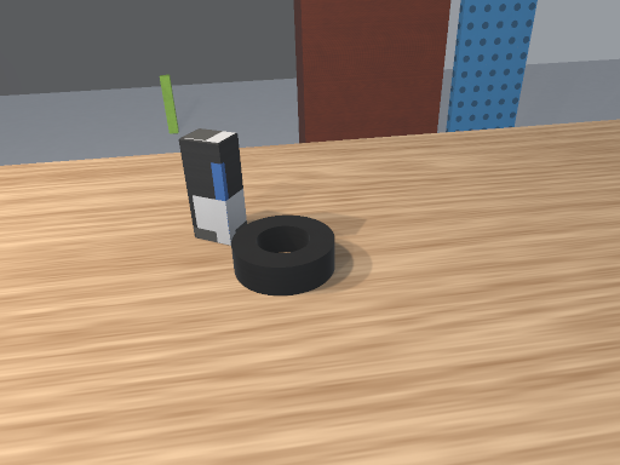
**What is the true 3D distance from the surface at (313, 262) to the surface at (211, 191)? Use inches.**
3.3 inches

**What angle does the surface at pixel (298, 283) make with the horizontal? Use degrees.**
90 deg

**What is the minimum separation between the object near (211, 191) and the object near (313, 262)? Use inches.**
0.5 inches

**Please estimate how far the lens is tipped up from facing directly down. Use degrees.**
61 deg

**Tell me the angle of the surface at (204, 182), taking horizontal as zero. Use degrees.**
90 deg

